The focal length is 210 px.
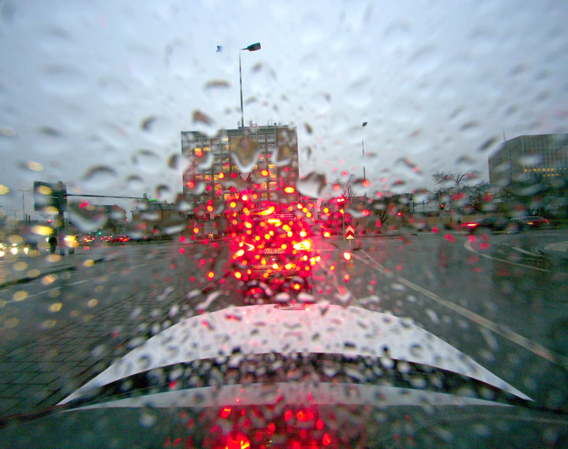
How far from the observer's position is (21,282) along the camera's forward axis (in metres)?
7.27

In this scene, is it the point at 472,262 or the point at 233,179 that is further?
the point at 233,179

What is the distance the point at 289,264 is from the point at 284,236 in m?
0.64

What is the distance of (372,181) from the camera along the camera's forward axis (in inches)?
471

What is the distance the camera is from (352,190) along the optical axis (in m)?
15.3

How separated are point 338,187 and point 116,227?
233 feet

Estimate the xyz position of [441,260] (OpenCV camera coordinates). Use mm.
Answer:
(5899, 1415, 8195)

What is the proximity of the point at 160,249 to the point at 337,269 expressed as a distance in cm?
5584

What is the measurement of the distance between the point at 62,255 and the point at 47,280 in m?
15.2

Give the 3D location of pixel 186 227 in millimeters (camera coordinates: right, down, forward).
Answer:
(-31649, 1281, 66192)

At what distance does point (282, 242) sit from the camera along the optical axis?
484cm

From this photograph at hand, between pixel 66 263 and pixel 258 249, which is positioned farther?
pixel 66 263

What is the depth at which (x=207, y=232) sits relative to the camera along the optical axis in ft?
94.5

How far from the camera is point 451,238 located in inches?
579

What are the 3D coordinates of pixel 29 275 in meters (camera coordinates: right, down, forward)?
(-10.04, 2.00, 8.25)

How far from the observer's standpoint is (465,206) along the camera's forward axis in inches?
1636

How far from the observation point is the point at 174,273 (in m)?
6.81

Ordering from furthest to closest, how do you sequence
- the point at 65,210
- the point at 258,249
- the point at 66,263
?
the point at 65,210 > the point at 66,263 > the point at 258,249

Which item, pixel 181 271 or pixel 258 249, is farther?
pixel 181 271

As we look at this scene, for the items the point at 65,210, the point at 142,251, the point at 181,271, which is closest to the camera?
the point at 181,271

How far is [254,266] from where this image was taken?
473 centimetres

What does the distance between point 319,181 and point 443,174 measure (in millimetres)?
43095

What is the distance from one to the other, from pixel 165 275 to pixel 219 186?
6.77 meters
